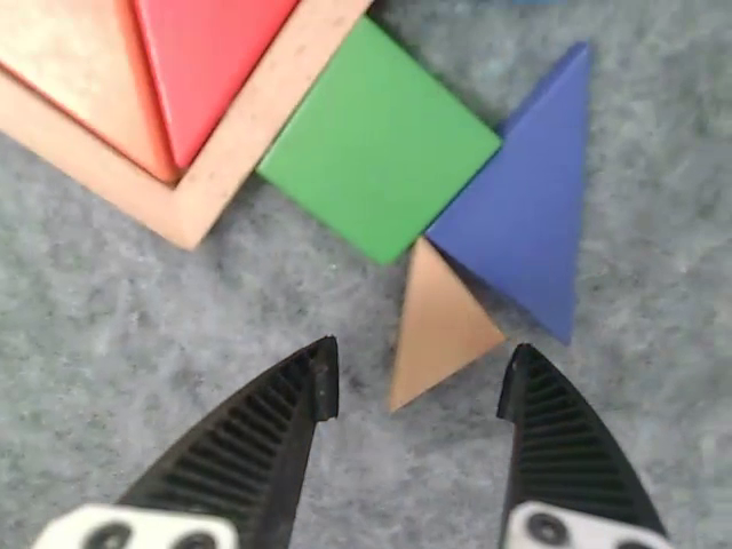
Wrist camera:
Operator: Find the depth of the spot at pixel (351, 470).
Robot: 15.1 cm.
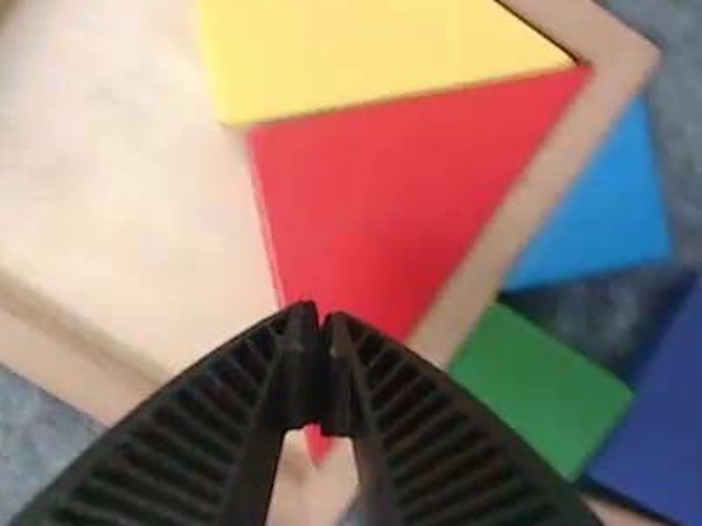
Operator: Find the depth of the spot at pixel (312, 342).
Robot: 11.9 cm.
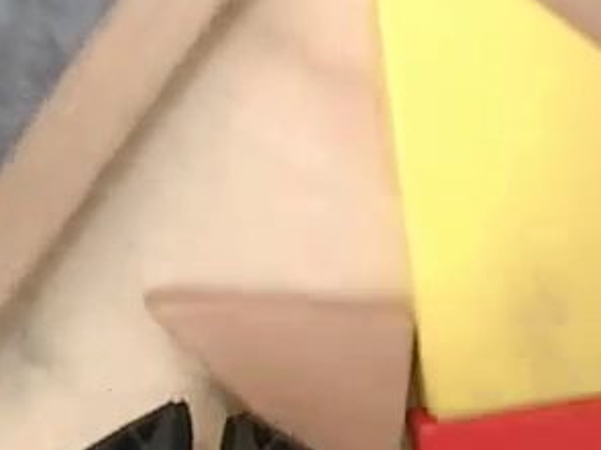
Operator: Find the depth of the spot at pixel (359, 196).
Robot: 12.8 cm.
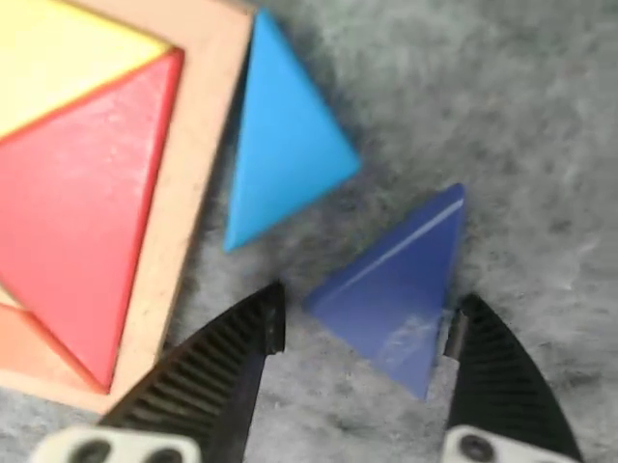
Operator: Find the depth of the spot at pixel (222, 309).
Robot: 12.2 cm.
